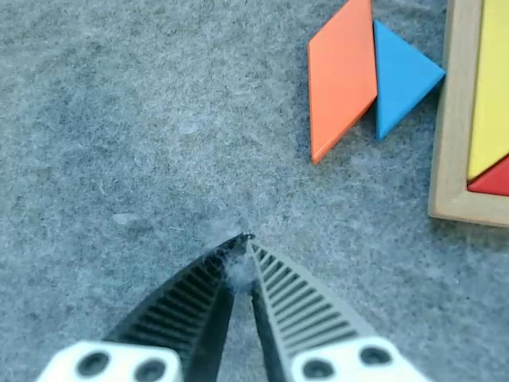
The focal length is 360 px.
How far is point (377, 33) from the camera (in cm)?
13.6
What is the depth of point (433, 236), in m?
0.130
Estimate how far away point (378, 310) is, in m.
0.129
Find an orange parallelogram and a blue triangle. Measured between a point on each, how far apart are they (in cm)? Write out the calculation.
Orange parallelogram: pixel (342, 76), depth ~ 13.6 cm
Blue triangle: pixel (402, 76), depth ~ 13.2 cm
Offset in the image plane ~ 2.1 cm
Depth offset = 13.6 - 13.2 = 0.4 cm
Straight-line distance = sqrt(offset in the image plane**2 + depth offset**2) = sqrt(2.1**2 + 0.4**2) = 2.1 cm
